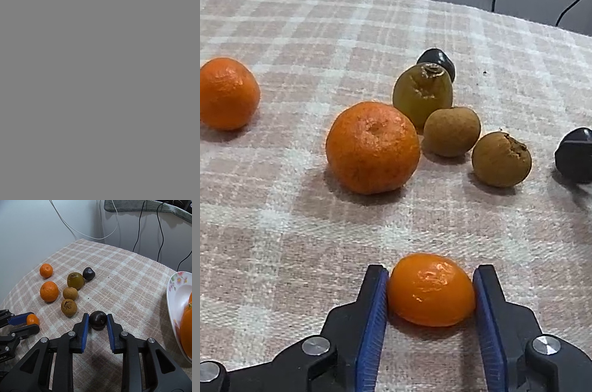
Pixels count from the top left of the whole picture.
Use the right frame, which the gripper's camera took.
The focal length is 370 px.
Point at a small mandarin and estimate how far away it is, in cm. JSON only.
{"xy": [431, 290], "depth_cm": 10.8}
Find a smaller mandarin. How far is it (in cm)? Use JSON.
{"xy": [224, 93], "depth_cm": 15.0}
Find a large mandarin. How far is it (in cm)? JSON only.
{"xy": [373, 147], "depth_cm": 13.8}
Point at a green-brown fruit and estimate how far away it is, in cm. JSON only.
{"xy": [424, 90], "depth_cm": 18.2}
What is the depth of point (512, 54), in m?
0.27
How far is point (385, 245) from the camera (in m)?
0.14
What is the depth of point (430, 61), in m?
0.21
